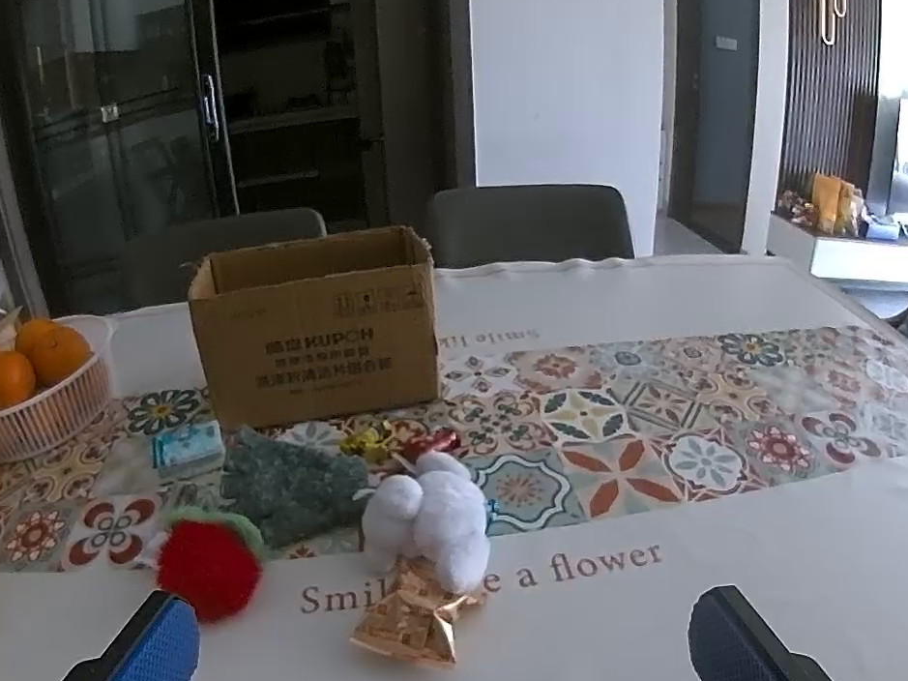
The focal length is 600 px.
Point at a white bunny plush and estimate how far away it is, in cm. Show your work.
Pixel: (435, 517)
Opposite edges: (370, 497), (487, 536)
Size in pixels = √((487 - 370)² + (536 - 497)²) = 123 px
True size ≈ 8.6 cm
Depth = focal length × true size / size in pixels = 600 × 8.6 / 123 = 42.0 cm
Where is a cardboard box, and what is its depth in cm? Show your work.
Pixel: (307, 329)
Opposite edges: (198, 346), (433, 311)
Size in pixels = √((433 - 198)² + (346 - 311)²) = 238 px
True size ≈ 22.4 cm
Depth = focal length × true size / size in pixels = 600 × 22.4 / 238 = 56.5 cm
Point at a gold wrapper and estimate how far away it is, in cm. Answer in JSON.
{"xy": [409, 622], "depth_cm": 36.1}
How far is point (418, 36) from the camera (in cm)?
155.9
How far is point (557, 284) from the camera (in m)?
0.875
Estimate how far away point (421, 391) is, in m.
0.602
